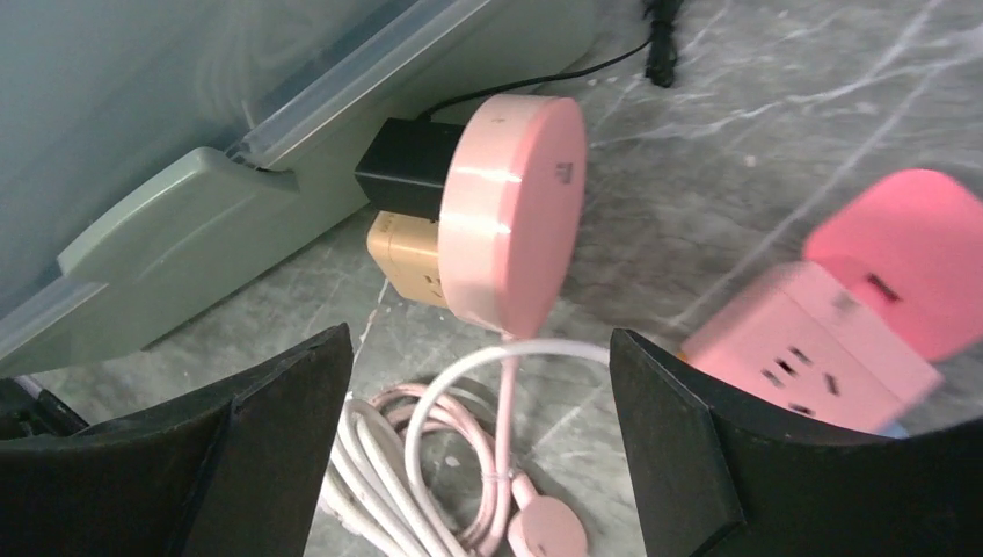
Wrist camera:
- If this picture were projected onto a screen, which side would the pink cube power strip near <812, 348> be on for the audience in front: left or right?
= right
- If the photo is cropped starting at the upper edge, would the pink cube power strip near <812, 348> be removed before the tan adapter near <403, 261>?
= no
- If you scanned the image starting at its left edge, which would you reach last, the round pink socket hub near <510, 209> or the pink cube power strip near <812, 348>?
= the pink cube power strip
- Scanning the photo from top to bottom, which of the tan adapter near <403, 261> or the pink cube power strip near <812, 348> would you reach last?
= the pink cube power strip
